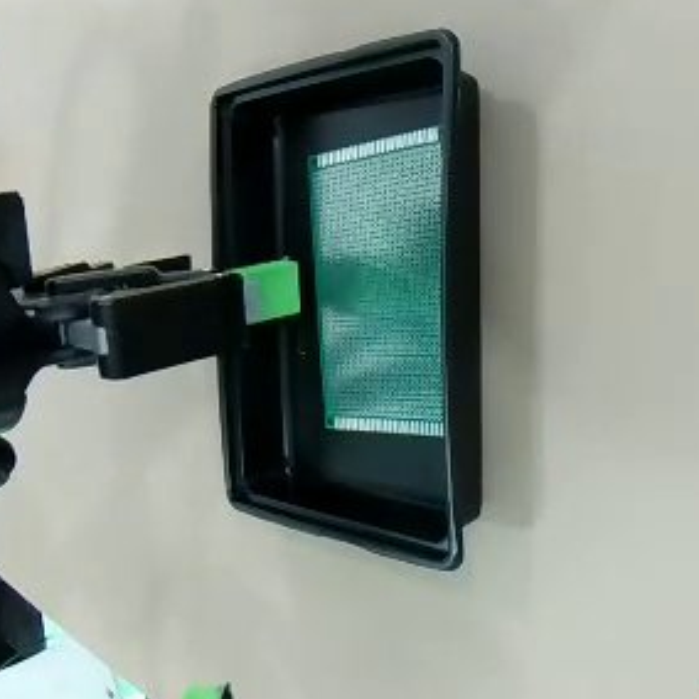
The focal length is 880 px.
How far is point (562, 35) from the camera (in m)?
0.281
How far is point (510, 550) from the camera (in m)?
0.338
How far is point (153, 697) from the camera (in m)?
0.551
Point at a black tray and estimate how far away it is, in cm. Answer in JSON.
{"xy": [395, 493], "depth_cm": 37.1}
